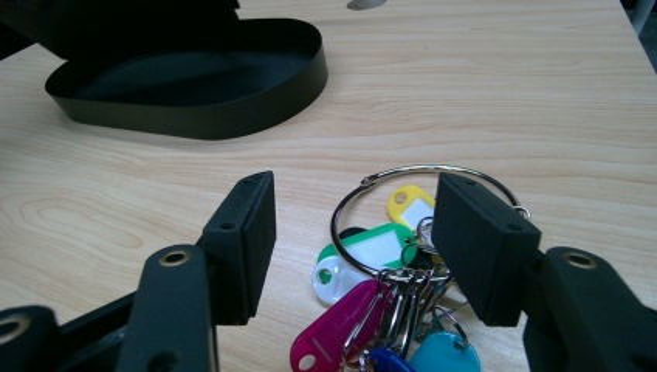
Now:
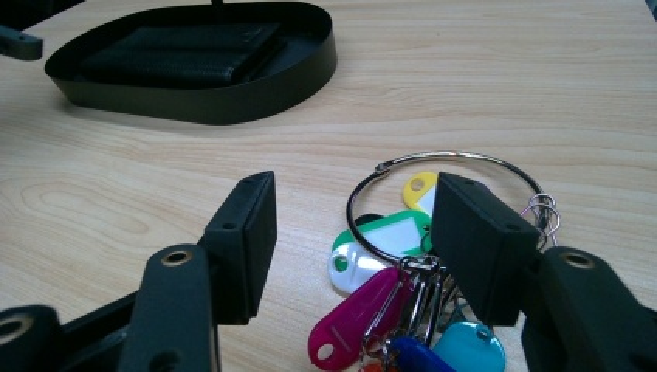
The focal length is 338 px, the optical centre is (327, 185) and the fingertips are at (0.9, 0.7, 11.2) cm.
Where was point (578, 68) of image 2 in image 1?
[560, 81]
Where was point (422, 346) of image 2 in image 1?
[397, 357]
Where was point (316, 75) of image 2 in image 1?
[308, 89]
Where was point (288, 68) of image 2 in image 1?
[281, 84]
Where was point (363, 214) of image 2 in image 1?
[348, 227]
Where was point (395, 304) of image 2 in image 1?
[374, 315]
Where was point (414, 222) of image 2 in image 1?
[396, 235]
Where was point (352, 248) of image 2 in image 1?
[335, 261]
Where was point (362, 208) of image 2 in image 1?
[348, 221]
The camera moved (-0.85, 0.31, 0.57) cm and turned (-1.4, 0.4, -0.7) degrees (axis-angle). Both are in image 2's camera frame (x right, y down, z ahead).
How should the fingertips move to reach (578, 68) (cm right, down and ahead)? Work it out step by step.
Match in image 1: (560, 81)
Lens distortion: small
Without the rotation = (560, 81) rotated by (1.4, -0.4, 0.7) degrees = (560, 75)
Shift in x = 560 - 578 = -18 px
Pixels from centre = 560 - 327 = 233 px
Depth = (focal length · move right - pixels from centre · move ahead) / shift = (338 · (-0.85) - 233 · 0.57) / (-18) = (-287.3 - 132.81) / (-18) = -420.11 / (-18) = 23.3 cm
Right of the camera ≈ 17.5 cm
Down from the camera ≈ -8.1 cm
From the fingertips = (right, down, depth) - fingertips = (17.5, -8.1, 23.3) - (0.9, 0.7, 11.2) = (16.6, -8.8, 12.1) cm
Is that point where the fingertips would close? no
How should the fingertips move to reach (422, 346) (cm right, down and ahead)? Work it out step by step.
Match in image 1: (397, 357)
Lens distortion: small
Without the rotation = (397, 357) rotated by (1.4, -0.4, 0.7) degrees = (392, 347)
Shift in x = 392 - 422 = -30 px
Pixels from centre = 392 - 327 = 65 px
Depth = (focal length · move right - pixels from centre · move ahead) / shift = (338 · (-0.85) - 65 · 0.57) / (-30) = (-287.3 - 37.05) / (-30) = -324.35 / (-30) = 10.8 cm
Right of the camera = (x - centre x) · depth / focal length = (422 - 327) · 10.8 / 338 = 3.0 cm
Down from the camera = (y - centre y) · depth / focal length = (346 - 185) · 10.8 / 338 = 5.1 cm
From the fingertips = (right, down, depth) - fingertips = (3.0, 5.1, 10.8) - (0.9, 0.7, 11.2) = (2.1, 4.4, -0.4) cm
Is that point where the fingertips would close? no
